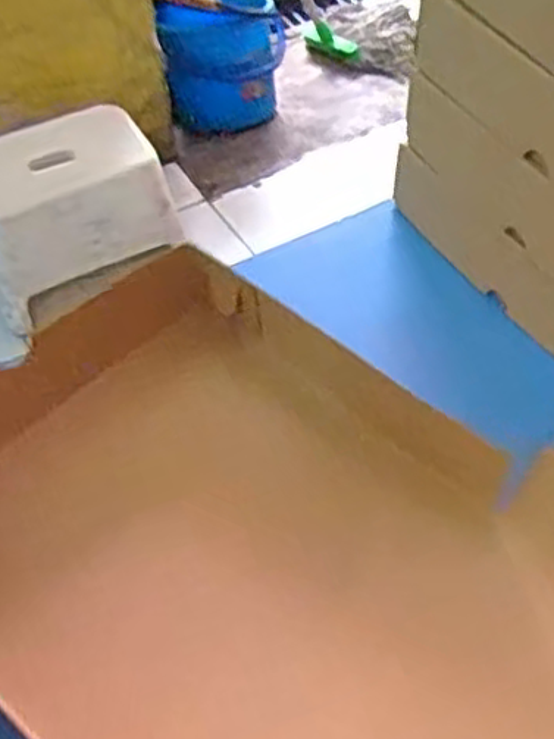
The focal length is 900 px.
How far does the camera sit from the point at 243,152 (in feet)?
6.18

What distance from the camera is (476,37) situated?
0.46 m

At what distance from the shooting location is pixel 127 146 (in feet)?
4.97

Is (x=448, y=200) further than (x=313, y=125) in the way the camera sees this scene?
No

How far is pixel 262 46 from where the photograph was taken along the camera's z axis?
185.1 centimetres

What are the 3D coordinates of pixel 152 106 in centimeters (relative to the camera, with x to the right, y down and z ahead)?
(-21.9, -48.0, 170.8)

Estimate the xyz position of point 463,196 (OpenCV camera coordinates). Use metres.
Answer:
(0.113, -0.105, 0.535)

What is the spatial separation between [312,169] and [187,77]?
29.3 centimetres

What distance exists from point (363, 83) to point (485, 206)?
1.68 meters

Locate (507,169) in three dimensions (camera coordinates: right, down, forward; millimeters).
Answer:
(129, -112, 492)

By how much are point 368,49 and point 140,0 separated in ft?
2.48

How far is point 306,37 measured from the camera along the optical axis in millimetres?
2244

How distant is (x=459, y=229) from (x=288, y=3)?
77.89 inches

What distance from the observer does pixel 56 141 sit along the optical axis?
1514mm

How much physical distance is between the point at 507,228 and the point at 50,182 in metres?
1.11

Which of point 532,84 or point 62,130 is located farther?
point 62,130

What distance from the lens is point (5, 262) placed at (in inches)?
62.68

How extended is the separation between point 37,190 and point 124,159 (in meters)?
0.14

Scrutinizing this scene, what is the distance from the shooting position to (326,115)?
1.97 metres

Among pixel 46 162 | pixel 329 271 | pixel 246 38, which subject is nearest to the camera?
pixel 329 271

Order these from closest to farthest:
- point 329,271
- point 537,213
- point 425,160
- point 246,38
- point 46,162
1. point 537,213
2. point 425,160
3. point 329,271
4. point 46,162
5. point 246,38

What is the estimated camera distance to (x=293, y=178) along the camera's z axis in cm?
183.0

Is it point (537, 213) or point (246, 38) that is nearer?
point (537, 213)
